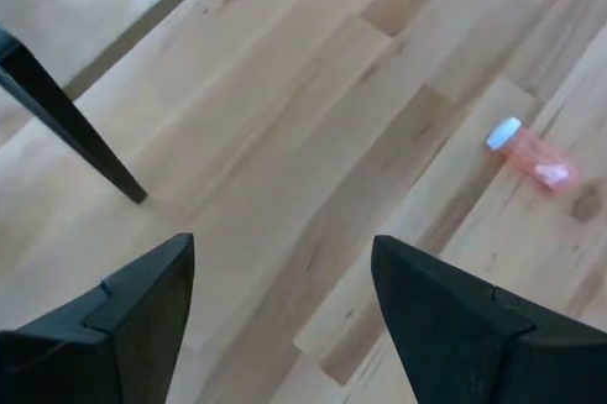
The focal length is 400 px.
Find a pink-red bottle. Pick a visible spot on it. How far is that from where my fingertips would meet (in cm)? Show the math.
Where the fingertips would meet: pixel (292, 255), depth ≈ 11.0 cm
Pink-red bottle: pixel (512, 140), depth ≈ 30.5 cm
Ahead = object depth - fingertip depth = 30.5 - 11.0 = 19.5 cm
Right of the fingertips ≈ 18.7 cm
Down from the fingertips ≈ -5.4 cm
Distance = √(ahead² + right² + down²) = √(19.5² + 18.7² + (-5.4)²) = 27.6 cm
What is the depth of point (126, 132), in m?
0.317
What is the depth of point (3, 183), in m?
0.305
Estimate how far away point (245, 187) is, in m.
0.304
